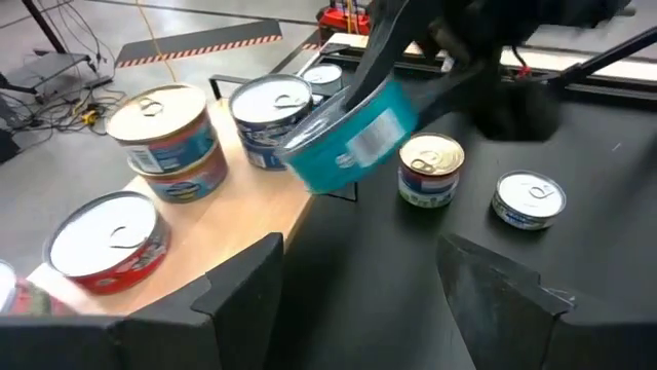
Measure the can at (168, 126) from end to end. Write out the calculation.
Physical size ≈ 7.4 cm
Opposite edges: (124, 149), (205, 109)
Size in pixels = √((205 − 124)² + (149 − 109)²) = 90 px
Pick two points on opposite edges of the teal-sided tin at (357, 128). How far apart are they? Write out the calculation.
Physical size ≈ 7.5 cm
Opposite edges: (298, 175), (403, 92)
Size in pixels = √((403 − 298)² + (175 − 92)²) = 134 px
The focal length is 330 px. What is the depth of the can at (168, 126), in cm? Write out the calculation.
Distance = focal length × physical size ÷ size in pixels = 330 × 7.4 ÷ 90 = 27.1 cm
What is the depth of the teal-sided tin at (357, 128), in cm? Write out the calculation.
Distance = focal length × physical size ÷ size in pixels = 330 × 7.5 ÷ 134 = 18.5 cm
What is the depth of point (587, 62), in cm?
60.3
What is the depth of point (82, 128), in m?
2.208
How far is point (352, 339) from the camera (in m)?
0.371
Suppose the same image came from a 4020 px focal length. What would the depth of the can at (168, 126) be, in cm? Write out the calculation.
Distance = focal length × physical size ÷ size in pixels = 4020 × 7.4 ÷ 90 = 330.5 cm
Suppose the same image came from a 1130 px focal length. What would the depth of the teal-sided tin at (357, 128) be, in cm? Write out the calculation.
Distance = focal length × physical size ÷ size in pixels = 1130 × 7.5 ÷ 134 = 63.2 cm
